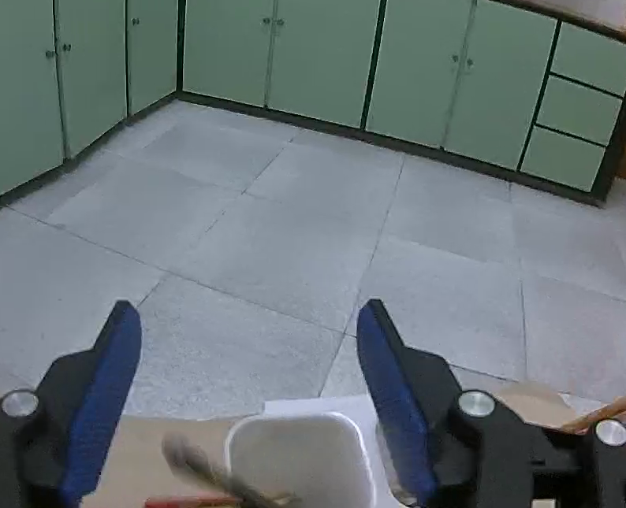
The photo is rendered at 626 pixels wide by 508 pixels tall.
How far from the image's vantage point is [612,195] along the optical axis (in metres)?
2.15

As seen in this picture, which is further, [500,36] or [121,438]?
[500,36]

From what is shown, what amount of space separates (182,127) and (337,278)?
1.13 meters

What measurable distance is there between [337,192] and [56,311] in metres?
1.07

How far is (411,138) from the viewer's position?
2099 mm

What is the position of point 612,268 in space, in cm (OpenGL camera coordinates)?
(115.5, -9.2, -161.2)

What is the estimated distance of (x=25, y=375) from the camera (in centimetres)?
92.4

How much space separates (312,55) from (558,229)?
4.217 ft

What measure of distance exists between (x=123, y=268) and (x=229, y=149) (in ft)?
2.75

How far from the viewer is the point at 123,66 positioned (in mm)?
1750

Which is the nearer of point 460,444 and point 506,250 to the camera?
point 460,444

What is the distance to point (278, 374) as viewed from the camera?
108.1 cm

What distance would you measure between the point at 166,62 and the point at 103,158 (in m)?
0.64

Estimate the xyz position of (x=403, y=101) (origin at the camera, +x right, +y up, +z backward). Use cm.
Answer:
(40.3, 65.0, -200.9)

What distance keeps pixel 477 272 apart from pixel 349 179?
63.4cm

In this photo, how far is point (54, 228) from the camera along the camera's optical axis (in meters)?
1.34

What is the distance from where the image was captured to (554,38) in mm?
1654

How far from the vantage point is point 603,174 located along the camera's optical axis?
1.90m

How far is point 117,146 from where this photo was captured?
1.83m

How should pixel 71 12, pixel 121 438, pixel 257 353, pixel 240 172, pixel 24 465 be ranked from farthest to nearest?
pixel 240 172
pixel 71 12
pixel 257 353
pixel 121 438
pixel 24 465

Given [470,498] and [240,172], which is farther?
[240,172]

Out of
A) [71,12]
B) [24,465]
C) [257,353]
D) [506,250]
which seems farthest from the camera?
[506,250]

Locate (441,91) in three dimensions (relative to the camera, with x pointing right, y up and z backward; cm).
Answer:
(56.0, 67.2, -193.7)
